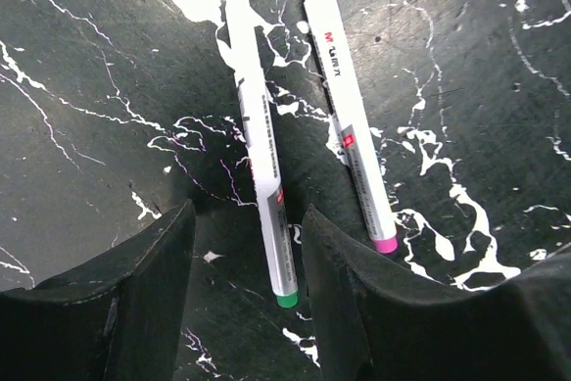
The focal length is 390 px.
[request] Someone told to hand over the left one of the purple cap at pixel column 387, row 243 and the green cap at pixel column 287, row 302, as seen in this photo, gives the purple cap at pixel column 387, row 243. Was that wrong?
[reply] Yes
[request] Seen from the camera, does reaching the green cap at pixel column 287, row 302 from its left put the hand between the purple cap at pixel column 387, row 243 and the green cap at pixel column 287, row 302?
[reply] No
[request] If a level laser beam moves upward across the image from its bottom, which of the purple cap at pixel column 387, row 243 or the green cap at pixel column 287, row 302 does it cross first?
[reply] The green cap
[request] If this photo were flipped upside down, would the green cap at pixel column 287, row 302 appear above the purple cap at pixel column 387, row 243?
[reply] Yes
